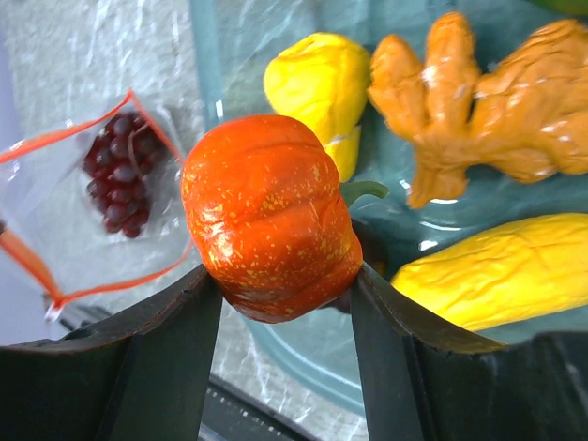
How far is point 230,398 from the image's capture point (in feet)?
1.385

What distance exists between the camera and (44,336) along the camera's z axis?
0.793m

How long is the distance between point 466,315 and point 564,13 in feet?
0.499

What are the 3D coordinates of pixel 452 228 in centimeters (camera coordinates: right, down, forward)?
(9.9, 0.5, 22.8)

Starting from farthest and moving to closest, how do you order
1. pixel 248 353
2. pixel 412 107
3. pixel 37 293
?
pixel 37 293 → pixel 248 353 → pixel 412 107

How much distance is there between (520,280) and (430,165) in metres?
0.071

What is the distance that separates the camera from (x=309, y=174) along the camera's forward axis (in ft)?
0.365

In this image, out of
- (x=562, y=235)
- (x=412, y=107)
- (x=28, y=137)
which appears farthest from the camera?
(x=28, y=137)

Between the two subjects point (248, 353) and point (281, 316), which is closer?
point (281, 316)

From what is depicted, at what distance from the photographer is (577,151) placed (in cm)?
16.2

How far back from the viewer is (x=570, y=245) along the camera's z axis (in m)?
0.159

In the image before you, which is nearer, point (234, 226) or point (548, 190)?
point (234, 226)

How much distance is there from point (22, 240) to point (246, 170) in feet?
0.842

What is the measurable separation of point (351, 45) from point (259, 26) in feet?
0.384

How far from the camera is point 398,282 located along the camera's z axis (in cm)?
21.9

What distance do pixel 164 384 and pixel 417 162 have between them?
166 mm

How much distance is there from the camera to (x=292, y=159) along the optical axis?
0.110 m

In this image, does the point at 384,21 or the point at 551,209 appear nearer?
the point at 551,209

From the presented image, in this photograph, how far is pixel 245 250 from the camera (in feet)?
0.346

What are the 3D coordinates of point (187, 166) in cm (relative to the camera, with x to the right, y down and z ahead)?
(-3.4, -1.7, 11.8)

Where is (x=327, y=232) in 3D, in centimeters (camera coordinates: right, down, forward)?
(1.0, 0.4, 11.1)

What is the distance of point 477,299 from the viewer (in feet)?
0.595
